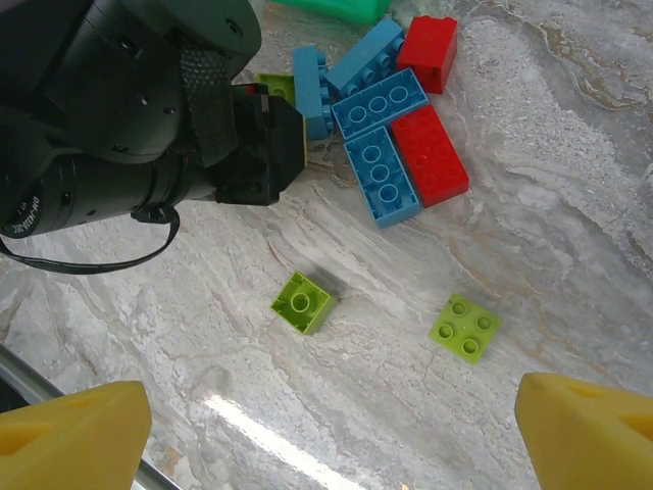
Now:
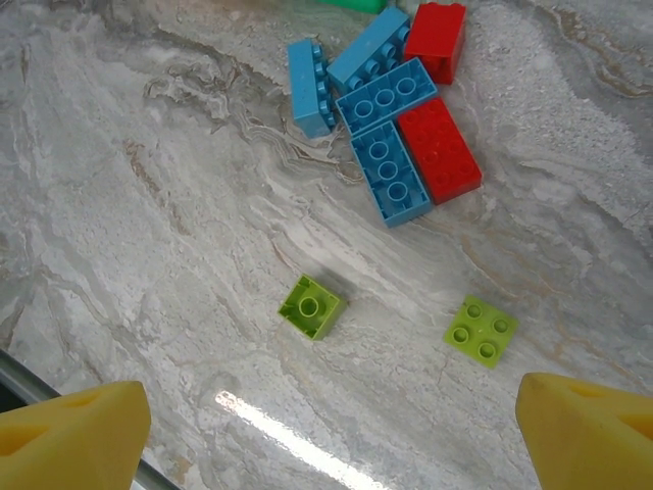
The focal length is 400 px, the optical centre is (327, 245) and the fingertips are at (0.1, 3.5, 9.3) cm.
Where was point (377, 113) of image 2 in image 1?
[370, 119]
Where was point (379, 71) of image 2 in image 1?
[373, 79]
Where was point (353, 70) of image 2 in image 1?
[350, 77]
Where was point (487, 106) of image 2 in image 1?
[476, 115]
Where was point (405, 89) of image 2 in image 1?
[398, 97]
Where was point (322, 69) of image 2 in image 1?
[323, 75]
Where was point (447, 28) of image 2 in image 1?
[439, 39]
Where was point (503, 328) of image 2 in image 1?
[486, 325]
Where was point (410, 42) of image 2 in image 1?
[404, 52]
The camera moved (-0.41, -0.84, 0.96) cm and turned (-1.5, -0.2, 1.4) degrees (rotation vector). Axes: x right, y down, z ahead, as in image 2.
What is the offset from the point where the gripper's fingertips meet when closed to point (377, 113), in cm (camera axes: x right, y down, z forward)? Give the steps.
Same point in image 1: (370, 119)
Lens distortion: small
Corrected for the turn = (370, 119) rotated by (1.5, 0.2, -1.4) degrees = (369, 106)
Disparity in x = 369 - 377 = -8 px, too small to triangulate
Depth ≈ 27.7 cm
Right of the camera = (x - centre x) * depth / focal length = (377 - 327) * 27.7 / 400 = 3.5 cm
Down from the camera = (y - centre y) * depth / focal length = (113 - 245) * 27.7 / 400 = -9.1 cm
Offset = (right, down, depth) - fingertips = (3.5, -9.1, 27.7) - (0.1, 3.5, 9.3) = (3.4, -12.6, 18.4) cm
Would closing now pinch that exact spot? no
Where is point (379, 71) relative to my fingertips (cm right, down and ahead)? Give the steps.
Same point in image 1: (373, 79)
Lens distortion: small
Corrected for the turn = (373, 79) rotated by (1.5, 0.2, -1.4) degrees = (371, 65)
Disparity in x = 371 - 379 = -8 px, too small to triangulate
Depth ≈ 28.6 cm
Right of the camera = (x - centre x) * depth / focal length = (379 - 327) * 28.6 / 400 = 3.7 cm
Down from the camera = (y - centre y) * depth / focal length = (71 - 245) * 28.6 / 400 = -12.4 cm
Offset = (right, down, depth) - fingertips = (3.7, -12.4, 28.6) - (0.1, 3.5, 9.3) = (3.6, -15.9, 19.3) cm
Would closing now pinch that exact spot? no
